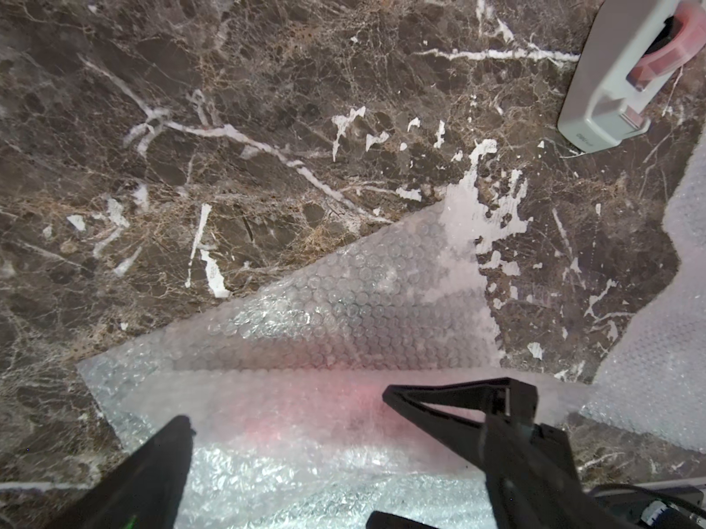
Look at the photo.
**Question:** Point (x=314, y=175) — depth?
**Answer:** About 216 mm from the camera.

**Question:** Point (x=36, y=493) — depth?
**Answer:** About 187 mm from the camera.

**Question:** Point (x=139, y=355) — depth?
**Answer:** About 192 mm from the camera.

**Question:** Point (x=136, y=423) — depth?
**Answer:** About 196 mm from the camera.

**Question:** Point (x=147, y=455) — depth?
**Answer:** About 71 mm from the camera.

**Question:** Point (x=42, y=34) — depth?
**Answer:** About 156 mm from the camera.

